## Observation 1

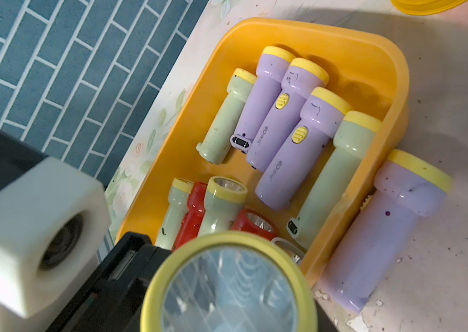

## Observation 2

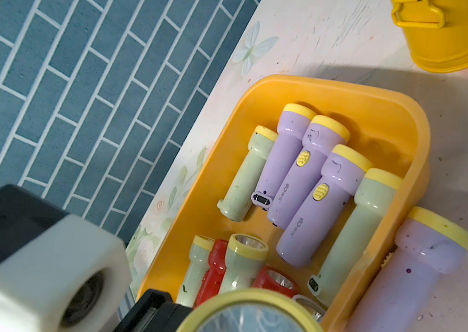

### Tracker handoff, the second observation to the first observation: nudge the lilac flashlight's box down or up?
Up.

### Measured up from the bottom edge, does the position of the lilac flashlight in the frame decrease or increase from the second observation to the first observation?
Increase.

